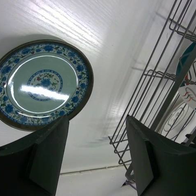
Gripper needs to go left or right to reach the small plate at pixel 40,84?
Left
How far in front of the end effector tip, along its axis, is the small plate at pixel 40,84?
About 9.0 centimetres
